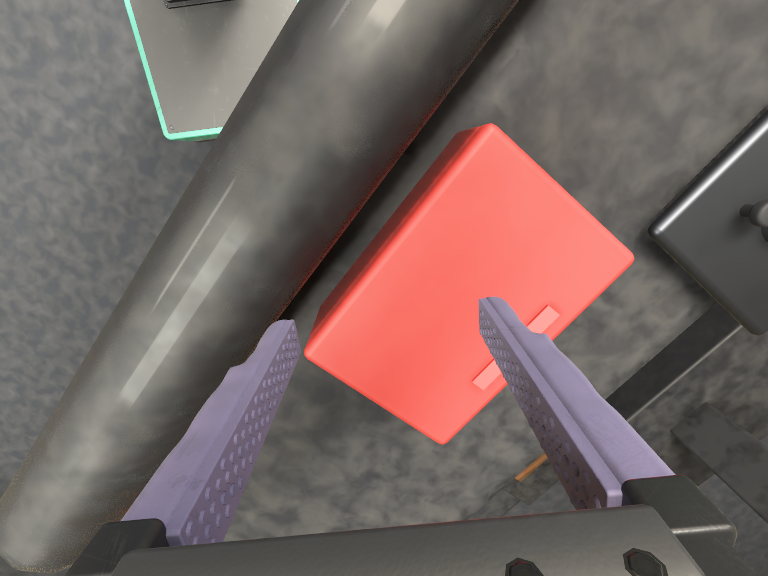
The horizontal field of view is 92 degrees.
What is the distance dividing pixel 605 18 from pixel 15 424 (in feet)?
7.163

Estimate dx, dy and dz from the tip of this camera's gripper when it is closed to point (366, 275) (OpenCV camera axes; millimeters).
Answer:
(-17, -28, 159)

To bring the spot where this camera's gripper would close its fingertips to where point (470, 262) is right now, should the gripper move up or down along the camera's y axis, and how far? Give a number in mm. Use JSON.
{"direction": "up", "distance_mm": 39}

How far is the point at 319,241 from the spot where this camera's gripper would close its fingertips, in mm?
165

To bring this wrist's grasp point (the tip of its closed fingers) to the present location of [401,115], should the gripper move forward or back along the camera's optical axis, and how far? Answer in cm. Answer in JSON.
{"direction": "forward", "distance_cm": 10.8}

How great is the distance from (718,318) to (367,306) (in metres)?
1.070

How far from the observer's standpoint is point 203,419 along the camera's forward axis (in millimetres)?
104

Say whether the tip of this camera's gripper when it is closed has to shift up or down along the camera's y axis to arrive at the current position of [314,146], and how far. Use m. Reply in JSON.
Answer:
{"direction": "up", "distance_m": 0.117}

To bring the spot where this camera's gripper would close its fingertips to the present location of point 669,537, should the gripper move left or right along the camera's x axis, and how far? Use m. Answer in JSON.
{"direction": "right", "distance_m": 0.037}

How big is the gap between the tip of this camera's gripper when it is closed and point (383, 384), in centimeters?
20.7

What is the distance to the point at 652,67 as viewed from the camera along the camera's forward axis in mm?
389

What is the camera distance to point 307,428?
0.535m

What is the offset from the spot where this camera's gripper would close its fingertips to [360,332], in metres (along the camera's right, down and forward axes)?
(-0.023, 0.024, 0.173)

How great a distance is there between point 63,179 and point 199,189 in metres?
1.276

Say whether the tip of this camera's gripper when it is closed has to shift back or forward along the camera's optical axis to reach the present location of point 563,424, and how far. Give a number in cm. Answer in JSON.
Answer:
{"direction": "back", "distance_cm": 8.1}

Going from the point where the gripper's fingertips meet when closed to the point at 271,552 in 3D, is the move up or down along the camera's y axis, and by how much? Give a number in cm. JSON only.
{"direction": "down", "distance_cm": 2.2}

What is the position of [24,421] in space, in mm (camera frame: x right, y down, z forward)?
(-1430, 531, 1485)

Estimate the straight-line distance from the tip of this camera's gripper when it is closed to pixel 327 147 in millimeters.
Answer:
160

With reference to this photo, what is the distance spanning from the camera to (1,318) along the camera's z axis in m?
1.336

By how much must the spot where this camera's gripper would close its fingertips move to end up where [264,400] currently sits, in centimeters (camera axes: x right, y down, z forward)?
(-4.0, 1.9, -4.8)
